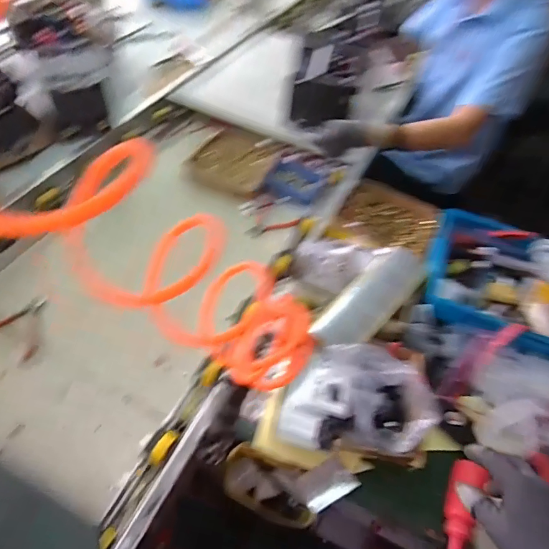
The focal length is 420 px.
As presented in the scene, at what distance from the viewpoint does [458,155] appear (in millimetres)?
1194

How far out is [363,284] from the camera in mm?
803

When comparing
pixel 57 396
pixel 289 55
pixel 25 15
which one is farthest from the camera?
pixel 289 55

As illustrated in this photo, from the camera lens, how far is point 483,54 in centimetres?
95.8

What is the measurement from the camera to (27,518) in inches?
21.22

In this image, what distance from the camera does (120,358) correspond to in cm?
77.6

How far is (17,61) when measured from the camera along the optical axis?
1070mm

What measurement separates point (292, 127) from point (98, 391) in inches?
33.43

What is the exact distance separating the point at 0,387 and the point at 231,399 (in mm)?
440

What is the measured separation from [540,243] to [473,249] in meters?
0.145

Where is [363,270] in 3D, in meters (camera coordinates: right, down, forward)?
(0.174, -0.008, 0.821)

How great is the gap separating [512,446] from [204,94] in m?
1.172

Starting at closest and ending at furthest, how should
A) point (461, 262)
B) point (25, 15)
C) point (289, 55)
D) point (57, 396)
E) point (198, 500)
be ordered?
1. point (57, 396)
2. point (461, 262)
3. point (25, 15)
4. point (198, 500)
5. point (289, 55)

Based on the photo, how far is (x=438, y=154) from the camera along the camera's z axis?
1226mm

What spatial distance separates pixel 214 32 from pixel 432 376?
1487 mm

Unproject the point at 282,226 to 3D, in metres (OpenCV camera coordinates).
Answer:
(0.020, -0.116, 1.016)

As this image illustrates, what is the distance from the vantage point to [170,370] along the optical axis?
79.5 centimetres

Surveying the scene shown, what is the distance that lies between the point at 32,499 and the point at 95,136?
82.1 centimetres

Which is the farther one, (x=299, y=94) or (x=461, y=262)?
(x=299, y=94)

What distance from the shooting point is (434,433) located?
674mm

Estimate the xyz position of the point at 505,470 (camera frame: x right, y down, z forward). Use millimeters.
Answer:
(226, 191, 409)

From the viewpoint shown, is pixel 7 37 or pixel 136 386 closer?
pixel 136 386

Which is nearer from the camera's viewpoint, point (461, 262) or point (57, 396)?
point (57, 396)
